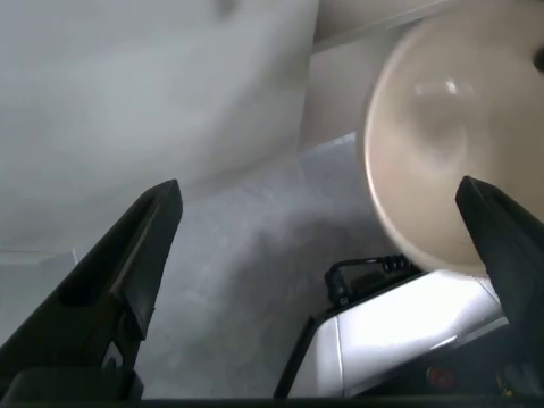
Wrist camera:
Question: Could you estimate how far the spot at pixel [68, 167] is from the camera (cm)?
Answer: The estimated depth of the spot at pixel [68, 167] from the camera is 30.4 cm.

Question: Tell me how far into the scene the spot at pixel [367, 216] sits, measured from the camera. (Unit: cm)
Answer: Along the camera's viewing axis, the spot at pixel [367, 216] is 71.8 cm out.

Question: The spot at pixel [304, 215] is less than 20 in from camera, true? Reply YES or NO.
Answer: NO

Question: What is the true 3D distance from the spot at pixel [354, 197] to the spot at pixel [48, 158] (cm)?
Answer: The spot at pixel [354, 197] and the spot at pixel [48, 158] sit about 55.0 cm from each other.

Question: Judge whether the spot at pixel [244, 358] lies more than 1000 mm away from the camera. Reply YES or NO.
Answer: NO

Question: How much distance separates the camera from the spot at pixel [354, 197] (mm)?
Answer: From the lens, the spot at pixel [354, 197] is about 721 mm away.

